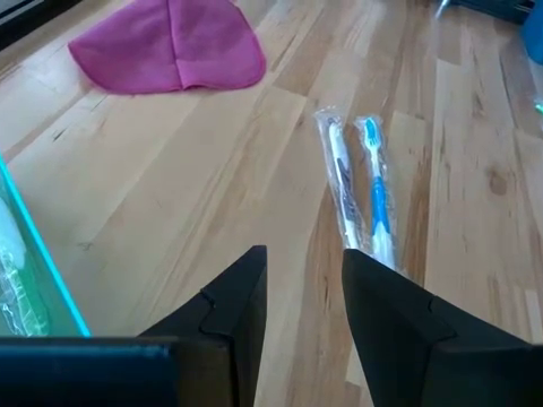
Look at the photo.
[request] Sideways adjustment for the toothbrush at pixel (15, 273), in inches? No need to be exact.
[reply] left 6
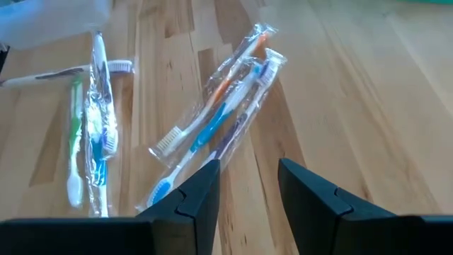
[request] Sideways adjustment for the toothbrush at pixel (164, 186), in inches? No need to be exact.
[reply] left 3
